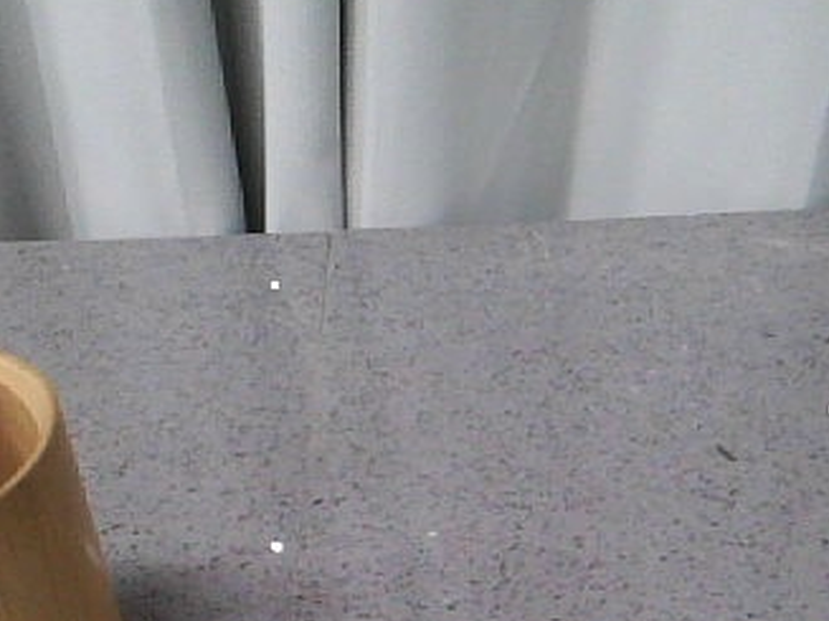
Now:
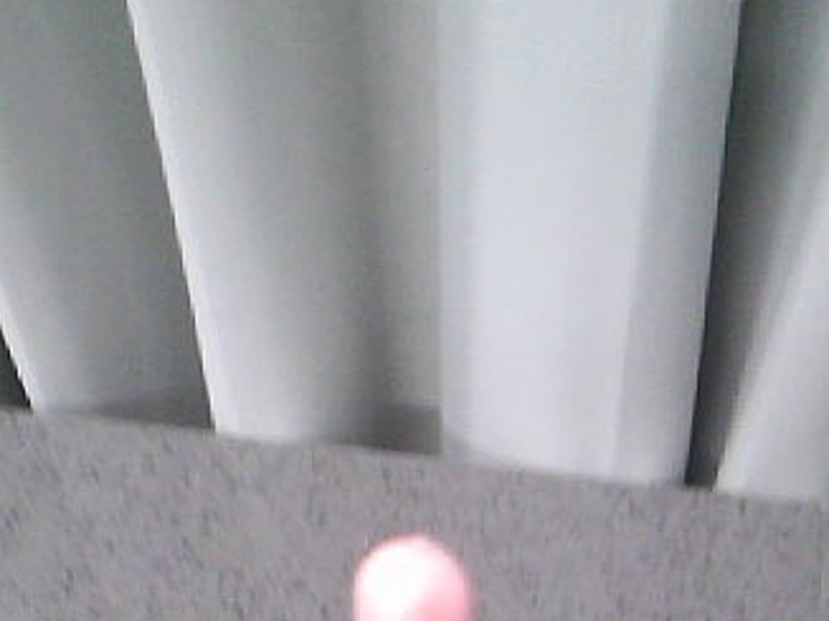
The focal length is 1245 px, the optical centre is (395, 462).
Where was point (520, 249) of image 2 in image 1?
[84, 53]
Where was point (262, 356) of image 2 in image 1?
out of view
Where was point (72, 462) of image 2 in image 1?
out of view
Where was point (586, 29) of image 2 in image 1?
out of view
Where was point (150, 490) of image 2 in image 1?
out of view
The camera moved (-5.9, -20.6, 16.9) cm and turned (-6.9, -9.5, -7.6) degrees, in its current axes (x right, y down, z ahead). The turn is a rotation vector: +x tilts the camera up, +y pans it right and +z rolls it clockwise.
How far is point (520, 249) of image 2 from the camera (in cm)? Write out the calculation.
Match in image 1: (84, 53)
Lens distortion: small
With the camera's turn undone = (84, 53) rotated by (6.9, 9.5, 7.6) degrees = (354, -134)
Disparity in y = -134 − 249 = -383 px
Pixels from centre = -134 − 462 = -596 px
Depth = (focal length × move down − pixels from centre × move ahead) ÷ disparity = (1245 × (-20.6) − (-596) × 16.9) ÷ (-383) = (-25647 − (-10072.4)) ÷ (-383) = -15574.6 ÷ (-383) = 40.7 cm
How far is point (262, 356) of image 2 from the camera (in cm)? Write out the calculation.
Match in image 1: out of view, so can't triangulate
Depth by eye ≈ 46.5 cm
